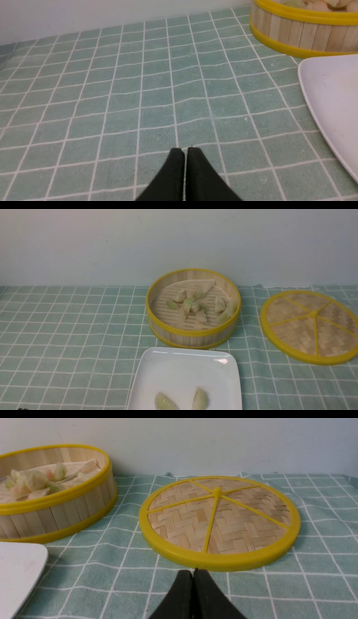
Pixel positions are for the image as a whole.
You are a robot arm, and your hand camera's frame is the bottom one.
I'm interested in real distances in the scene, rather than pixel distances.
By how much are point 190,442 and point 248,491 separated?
16.9cm

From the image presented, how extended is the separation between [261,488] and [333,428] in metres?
0.204

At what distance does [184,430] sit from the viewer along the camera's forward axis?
512 millimetres

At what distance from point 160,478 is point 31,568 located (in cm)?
31.8

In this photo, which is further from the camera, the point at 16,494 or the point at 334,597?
the point at 16,494

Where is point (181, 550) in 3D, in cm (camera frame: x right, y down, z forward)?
(0.4, 3.9, 33.5)

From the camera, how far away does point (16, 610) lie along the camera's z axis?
258mm

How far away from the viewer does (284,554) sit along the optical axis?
34.0 cm

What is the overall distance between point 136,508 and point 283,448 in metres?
0.331

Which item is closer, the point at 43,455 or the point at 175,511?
the point at 175,511

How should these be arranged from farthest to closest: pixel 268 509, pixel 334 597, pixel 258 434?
pixel 258 434 → pixel 268 509 → pixel 334 597

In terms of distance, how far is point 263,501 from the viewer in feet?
1.384

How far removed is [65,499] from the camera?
0.363m

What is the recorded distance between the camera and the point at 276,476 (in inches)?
21.77

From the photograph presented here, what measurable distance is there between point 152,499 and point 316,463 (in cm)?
36.6

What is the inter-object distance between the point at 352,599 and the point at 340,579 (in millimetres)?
30

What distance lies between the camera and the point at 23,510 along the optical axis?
34.2 cm

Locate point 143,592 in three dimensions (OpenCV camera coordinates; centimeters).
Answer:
(-4.3, 8.5, 30.2)

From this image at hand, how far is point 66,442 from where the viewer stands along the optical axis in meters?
0.535

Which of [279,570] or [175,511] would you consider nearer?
[279,570]

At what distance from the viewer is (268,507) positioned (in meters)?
0.407

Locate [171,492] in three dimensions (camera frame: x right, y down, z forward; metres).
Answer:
(-0.014, -0.053, 0.470)

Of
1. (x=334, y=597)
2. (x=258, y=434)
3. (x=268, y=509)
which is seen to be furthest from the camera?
(x=258, y=434)
